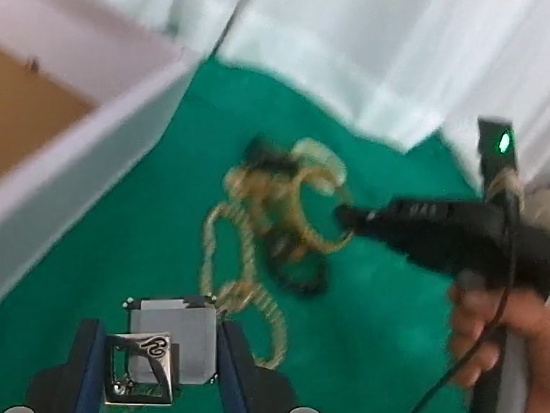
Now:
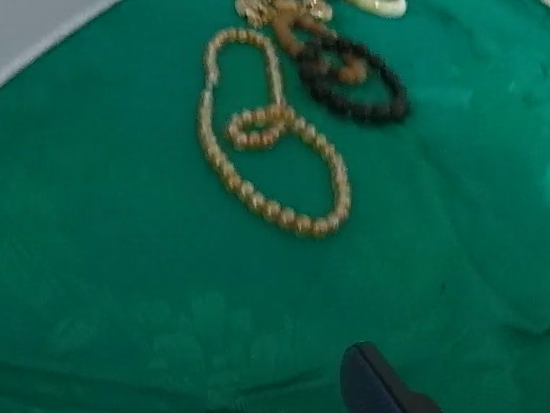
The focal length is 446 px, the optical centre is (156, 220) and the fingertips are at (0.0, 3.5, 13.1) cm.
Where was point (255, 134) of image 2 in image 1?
[231, 301]
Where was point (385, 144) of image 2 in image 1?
[309, 311]
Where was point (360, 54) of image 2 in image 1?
[304, 239]
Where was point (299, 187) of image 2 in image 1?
[253, 341]
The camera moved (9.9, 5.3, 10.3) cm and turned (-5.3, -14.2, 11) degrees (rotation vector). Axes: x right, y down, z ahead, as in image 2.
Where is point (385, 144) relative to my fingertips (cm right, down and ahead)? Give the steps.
Match in image 1: (309, 311)
Lens distortion: too large to triangulate
Depth by eye ~ 21.2 cm
Right of the camera ~ 12.1 cm
Down from the camera ~ -4.0 cm
From the fingertips = (right, down, depth) - fingertips = (12.1, -4.0, 21.2) - (0.0, 3.5, 13.1) = (12.1, -7.5, 8.1) cm
Between the fingers? no
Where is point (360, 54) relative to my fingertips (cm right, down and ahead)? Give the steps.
Match in image 1: (304, 239)
Lens distortion: too large to triangulate
Depth by eye ~ 25.1 cm
Right of the camera ~ 13.1 cm
Down from the camera ~ -10.7 cm
From the fingertips = (right, down, depth) - fingertips = (13.1, -10.7, 25.1) - (0.0, 3.5, 13.1) = (13.1, -14.2, 12.0) cm
Between the fingers? no
